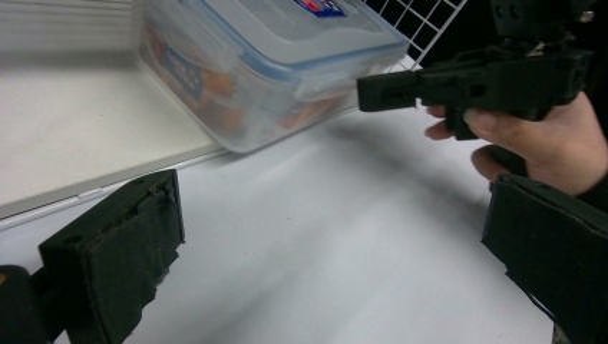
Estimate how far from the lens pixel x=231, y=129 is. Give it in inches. Roughly 7.1 in from the viewpoint.
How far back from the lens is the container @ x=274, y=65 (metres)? The depth is 0.149 m.
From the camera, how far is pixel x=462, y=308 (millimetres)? That's 210 mm.
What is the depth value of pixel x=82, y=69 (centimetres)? About 17.6 cm.
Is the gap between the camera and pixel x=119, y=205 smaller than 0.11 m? Yes
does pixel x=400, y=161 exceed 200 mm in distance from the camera Yes
